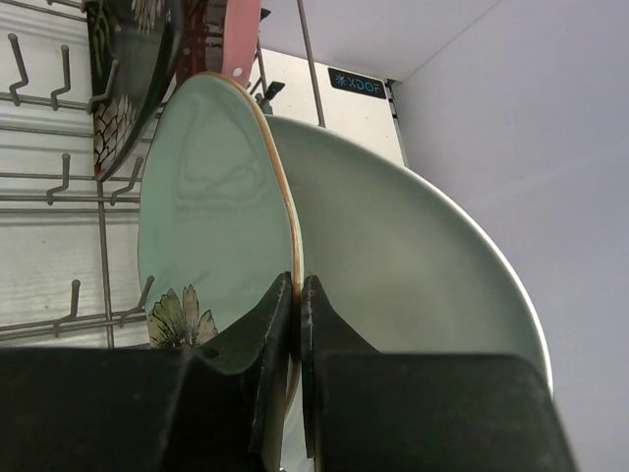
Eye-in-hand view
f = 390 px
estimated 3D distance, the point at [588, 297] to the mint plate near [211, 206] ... 452 millimetres
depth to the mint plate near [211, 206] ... 217 millimetres
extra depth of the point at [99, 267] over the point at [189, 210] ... 93 millimetres
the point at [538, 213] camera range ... 488 millimetres
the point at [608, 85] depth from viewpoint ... 422 millimetres
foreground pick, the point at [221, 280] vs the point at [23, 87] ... The point at [221, 280]
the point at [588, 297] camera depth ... 448 millimetres
